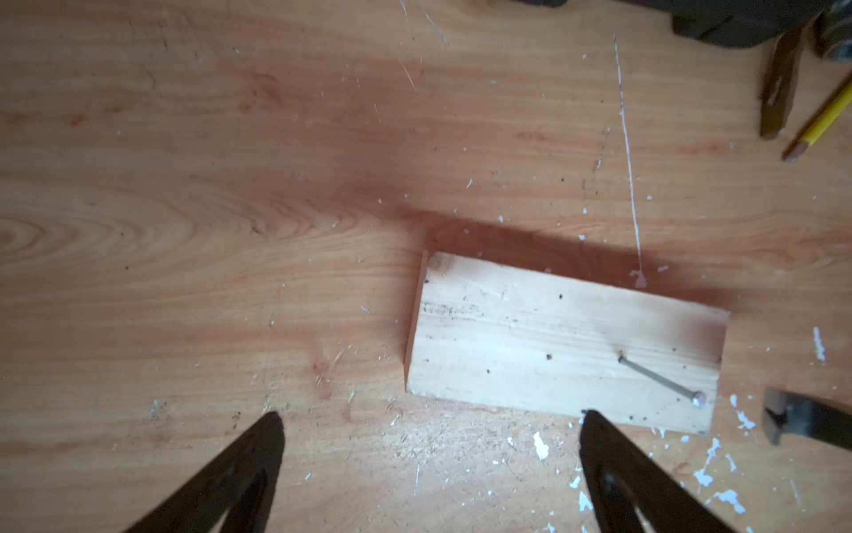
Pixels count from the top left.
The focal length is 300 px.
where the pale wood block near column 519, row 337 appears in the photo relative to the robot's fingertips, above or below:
above
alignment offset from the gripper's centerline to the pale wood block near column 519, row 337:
right: 5.3 cm, then down: 3.2 cm
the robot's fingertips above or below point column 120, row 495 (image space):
above
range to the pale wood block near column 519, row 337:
17.8 cm
